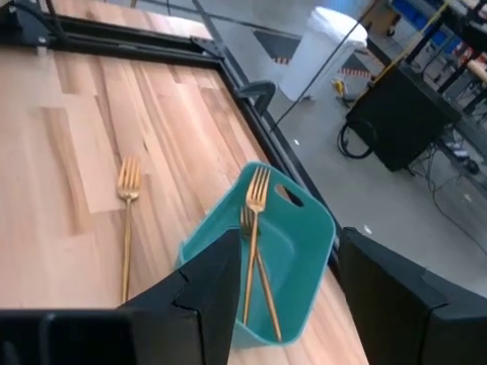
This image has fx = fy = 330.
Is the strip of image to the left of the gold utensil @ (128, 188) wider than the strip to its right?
no
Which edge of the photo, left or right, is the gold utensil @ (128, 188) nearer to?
left
